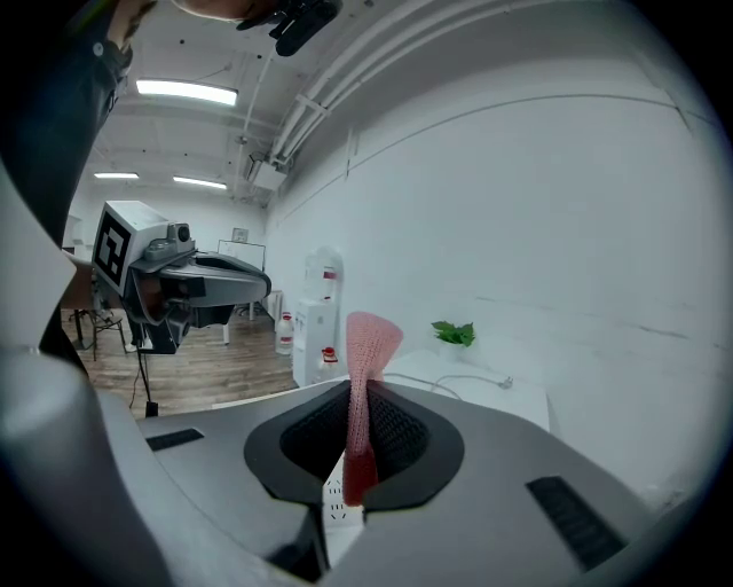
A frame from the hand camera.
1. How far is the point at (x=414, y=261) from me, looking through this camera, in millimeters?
The depth is 963 mm.
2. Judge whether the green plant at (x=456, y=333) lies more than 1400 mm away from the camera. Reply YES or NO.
NO
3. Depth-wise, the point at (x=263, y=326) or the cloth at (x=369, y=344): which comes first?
The cloth at (x=369, y=344), by the look of it.
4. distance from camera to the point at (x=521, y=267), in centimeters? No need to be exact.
57 cm or so.
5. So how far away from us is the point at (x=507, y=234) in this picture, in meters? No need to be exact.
It's about 0.60 m away.
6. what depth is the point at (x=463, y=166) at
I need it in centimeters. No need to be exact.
It's roughly 72 cm from the lens.
